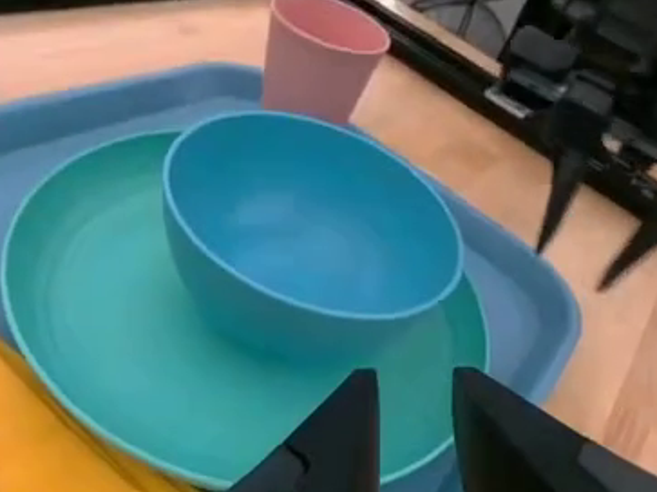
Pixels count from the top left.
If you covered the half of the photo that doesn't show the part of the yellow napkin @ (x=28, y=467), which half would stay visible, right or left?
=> left
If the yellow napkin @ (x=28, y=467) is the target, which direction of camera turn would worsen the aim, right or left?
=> right
